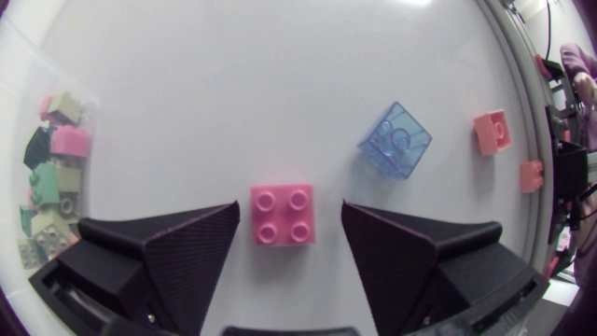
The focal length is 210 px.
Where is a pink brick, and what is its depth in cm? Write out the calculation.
Pixel: (281, 202)
Edge pixels: (251, 216), (312, 214)
Apparent size = √((312 − 251)² + (216 − 214)²) = 61 px
Real size ≈ 3.0 cm
Depth = focal length × real size ÷ apparent size = 210 × 3.0 ÷ 61 = 10.3 cm
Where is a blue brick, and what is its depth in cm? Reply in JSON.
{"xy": [395, 145], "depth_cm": 10.4}
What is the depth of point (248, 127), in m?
0.127
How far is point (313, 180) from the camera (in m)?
0.123
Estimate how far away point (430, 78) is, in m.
0.132
